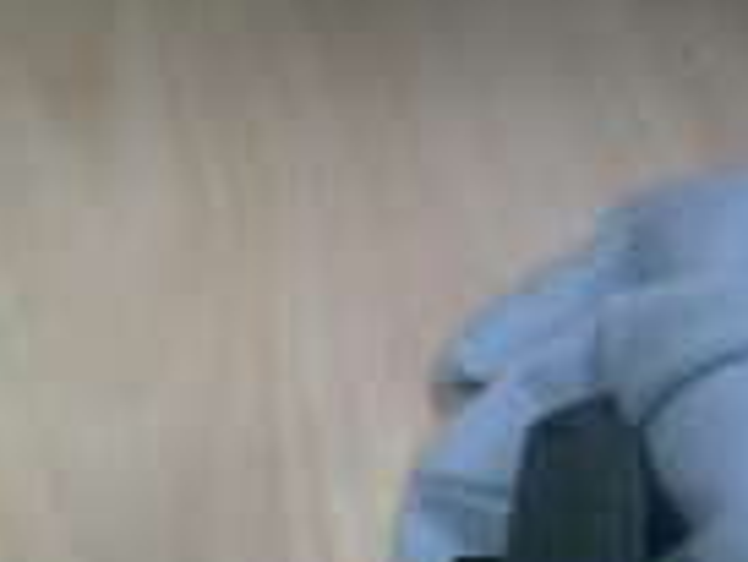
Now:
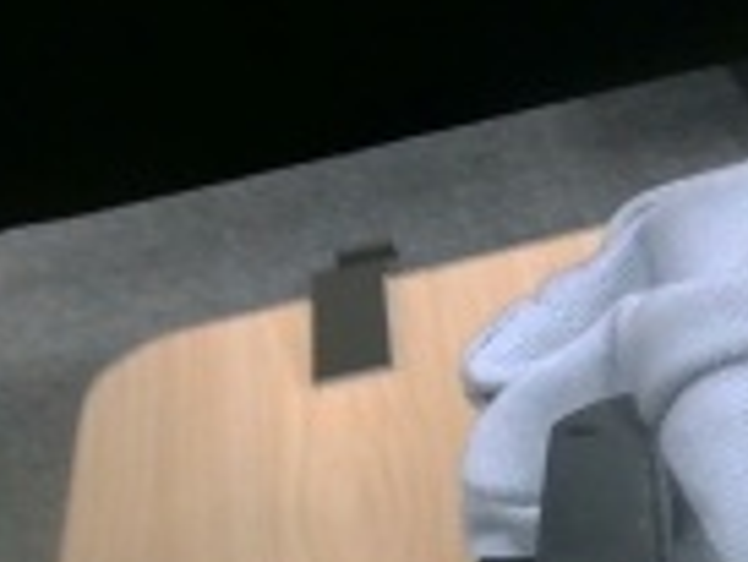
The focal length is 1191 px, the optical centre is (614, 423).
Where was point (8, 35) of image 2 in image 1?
out of view
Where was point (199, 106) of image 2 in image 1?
out of view
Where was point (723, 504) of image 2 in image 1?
moved
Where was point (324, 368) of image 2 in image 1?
out of view
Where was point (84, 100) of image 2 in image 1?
out of view
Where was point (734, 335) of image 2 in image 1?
moved
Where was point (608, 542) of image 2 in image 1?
on the gripper
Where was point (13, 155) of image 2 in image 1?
out of view
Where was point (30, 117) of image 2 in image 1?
out of view
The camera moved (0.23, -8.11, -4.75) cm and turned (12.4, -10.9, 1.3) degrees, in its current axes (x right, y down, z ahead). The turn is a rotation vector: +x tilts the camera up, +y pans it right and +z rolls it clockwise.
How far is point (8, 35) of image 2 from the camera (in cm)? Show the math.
Match in image 1: out of view, so can't triangulate
Estimated depth ~ 117.6 cm
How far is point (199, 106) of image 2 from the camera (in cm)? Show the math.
Match in image 1: out of view, so can't triangulate
Estimated depth ~ 126.6 cm
